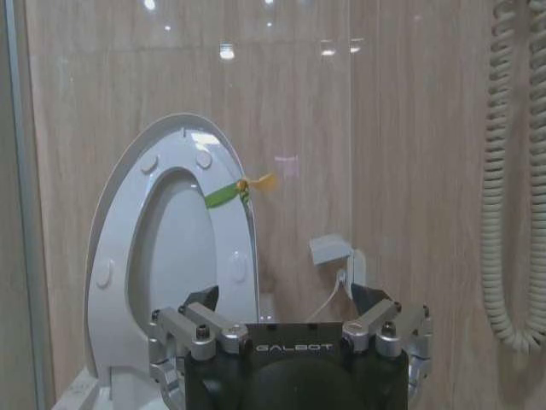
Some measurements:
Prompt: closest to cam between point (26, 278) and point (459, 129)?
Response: Point (459, 129)

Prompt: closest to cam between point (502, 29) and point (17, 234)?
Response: Point (502, 29)

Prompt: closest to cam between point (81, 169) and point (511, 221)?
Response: Point (511, 221)

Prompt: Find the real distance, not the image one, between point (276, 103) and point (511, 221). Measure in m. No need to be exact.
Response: 0.73 m

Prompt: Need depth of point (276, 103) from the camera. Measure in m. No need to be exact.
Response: 0.91 m

